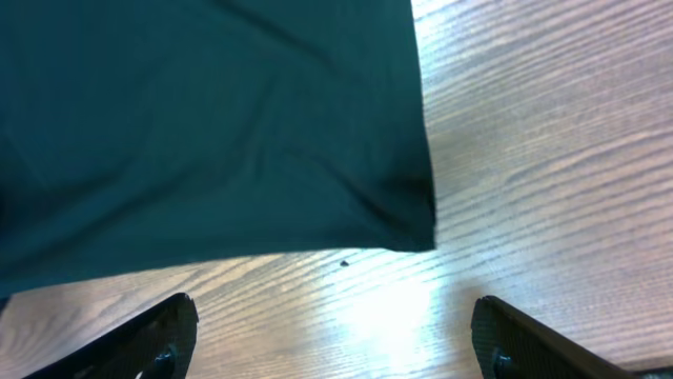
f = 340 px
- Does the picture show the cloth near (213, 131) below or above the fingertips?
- In the picture, the cloth near (213, 131) is above the fingertips.
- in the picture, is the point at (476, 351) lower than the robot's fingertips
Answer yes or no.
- Yes.
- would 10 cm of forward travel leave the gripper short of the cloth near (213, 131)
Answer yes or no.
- Yes
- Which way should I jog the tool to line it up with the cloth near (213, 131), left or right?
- From what I can see, left.
